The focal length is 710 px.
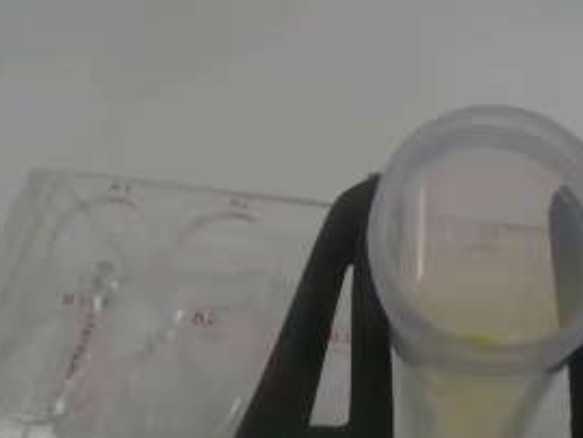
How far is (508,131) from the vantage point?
0.102 m

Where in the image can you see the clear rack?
(118, 330)

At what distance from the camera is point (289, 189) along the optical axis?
29.4 cm

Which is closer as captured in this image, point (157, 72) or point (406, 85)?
point (406, 85)

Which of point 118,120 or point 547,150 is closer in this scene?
point 547,150

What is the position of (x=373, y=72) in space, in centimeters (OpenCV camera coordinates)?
(3.8, -6.6, 32.0)

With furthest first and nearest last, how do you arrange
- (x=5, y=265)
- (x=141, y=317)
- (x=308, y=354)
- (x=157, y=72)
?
(x=157, y=72) → (x=5, y=265) → (x=141, y=317) → (x=308, y=354)

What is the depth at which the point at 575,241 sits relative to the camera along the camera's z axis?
9.8 centimetres

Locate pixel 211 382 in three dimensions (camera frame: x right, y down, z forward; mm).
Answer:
(-27, 57, 252)

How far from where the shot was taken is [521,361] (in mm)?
90

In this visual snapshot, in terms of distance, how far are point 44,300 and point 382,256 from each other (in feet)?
0.705

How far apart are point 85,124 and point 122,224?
57mm

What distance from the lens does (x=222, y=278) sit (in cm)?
26.9

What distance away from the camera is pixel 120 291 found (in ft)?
0.913

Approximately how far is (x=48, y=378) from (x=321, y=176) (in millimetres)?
127

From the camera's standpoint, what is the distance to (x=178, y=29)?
1.140 ft

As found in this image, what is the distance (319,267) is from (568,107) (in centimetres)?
23.0

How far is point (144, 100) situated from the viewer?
1.077ft
